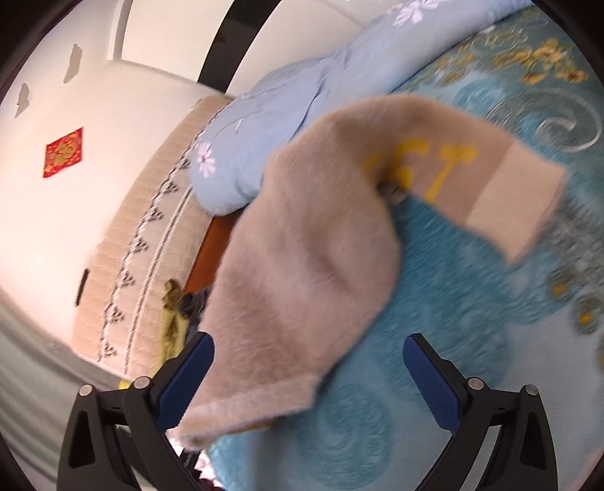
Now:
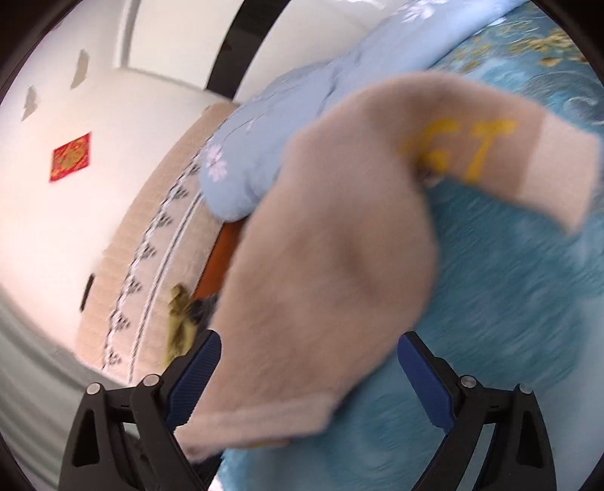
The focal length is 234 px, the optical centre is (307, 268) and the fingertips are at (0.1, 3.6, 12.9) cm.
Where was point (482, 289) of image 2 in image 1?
[425, 304]
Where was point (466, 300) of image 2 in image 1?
[411, 311]
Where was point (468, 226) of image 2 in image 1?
[422, 245]
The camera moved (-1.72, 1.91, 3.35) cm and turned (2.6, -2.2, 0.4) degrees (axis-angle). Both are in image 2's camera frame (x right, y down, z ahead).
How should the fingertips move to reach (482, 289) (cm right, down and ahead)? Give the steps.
In image 1: (425, 304)
Lens distortion: too large to triangulate
Depth by eye ≈ 11.6 cm
Right of the camera ≈ 11.0 cm
Down from the camera ≈ 1.4 cm
Offset = (right, down, depth) - fingertips = (11.0, 1.4, 11.6) - (0.1, 3.6, 12.9) = (10.9, -2.2, -1.3) cm
Is that point where the fingertips would close? no
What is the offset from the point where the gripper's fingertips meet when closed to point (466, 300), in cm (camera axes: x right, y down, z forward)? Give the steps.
In image 1: (411, 311)
Lens distortion: too large to triangulate
Depth by eye ≈ 12.4 cm
Right of the camera ≈ 10.3 cm
Down from the camera ≈ 2.1 cm
Offset = (right, down, depth) - fingertips = (10.3, 2.1, 12.4) - (0.1, 3.6, 12.9) = (10.2, -1.5, -0.5) cm
Is that point where the fingertips would close? no
